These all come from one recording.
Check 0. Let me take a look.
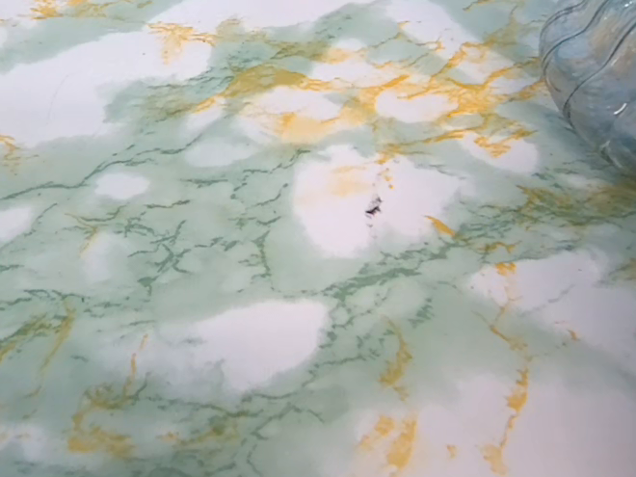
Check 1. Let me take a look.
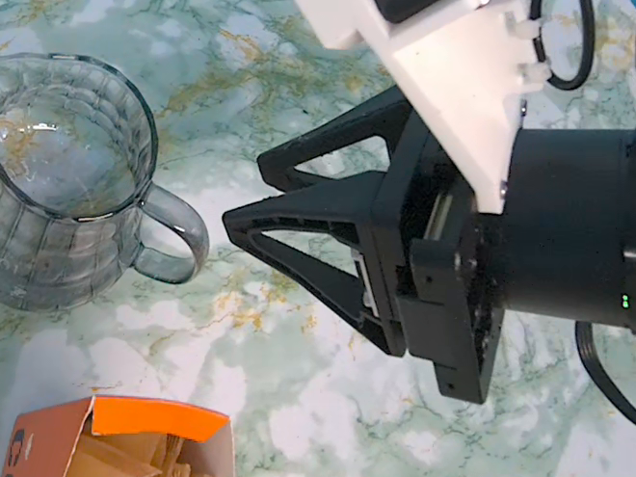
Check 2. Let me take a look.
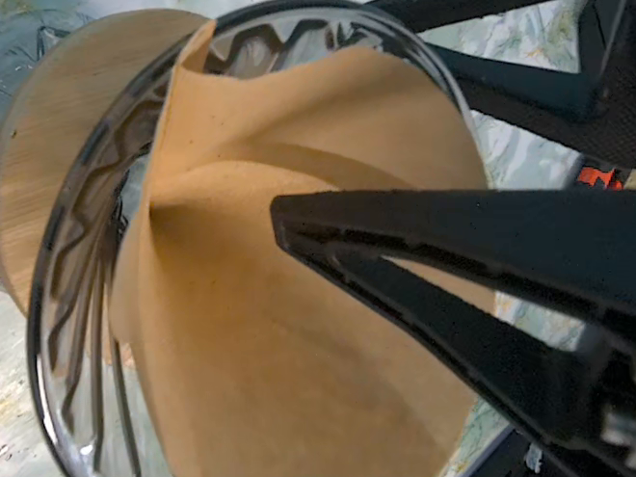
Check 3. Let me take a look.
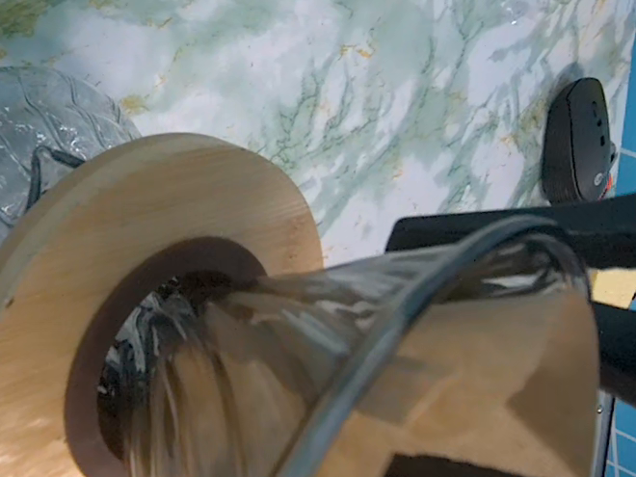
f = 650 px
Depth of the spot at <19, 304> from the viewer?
11.5 cm.

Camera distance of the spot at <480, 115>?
44.5 cm.

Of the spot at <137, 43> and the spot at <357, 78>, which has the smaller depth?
The spot at <137, 43>.

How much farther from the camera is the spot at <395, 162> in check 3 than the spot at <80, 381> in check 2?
27.1 cm.

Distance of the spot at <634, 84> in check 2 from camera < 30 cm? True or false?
True.

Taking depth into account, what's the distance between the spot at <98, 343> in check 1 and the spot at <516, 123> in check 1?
22.8 cm.

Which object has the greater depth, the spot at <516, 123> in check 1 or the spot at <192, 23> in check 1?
The spot at <192, 23> in check 1.

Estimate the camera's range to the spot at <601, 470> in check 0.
20.0 cm.

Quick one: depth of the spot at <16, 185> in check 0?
20.1 cm.

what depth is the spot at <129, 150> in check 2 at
12.0 cm.

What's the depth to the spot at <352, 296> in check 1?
25.7 cm.

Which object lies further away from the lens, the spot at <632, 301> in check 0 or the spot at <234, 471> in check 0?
The spot at <632, 301> in check 0.

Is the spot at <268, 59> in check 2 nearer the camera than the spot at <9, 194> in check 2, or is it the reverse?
The spot at <268, 59> in check 2.

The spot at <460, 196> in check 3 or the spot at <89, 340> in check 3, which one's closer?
The spot at <89, 340> in check 3.

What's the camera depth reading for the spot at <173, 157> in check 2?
12.9 cm.

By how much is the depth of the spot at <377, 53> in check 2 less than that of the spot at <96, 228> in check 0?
6.9 cm.

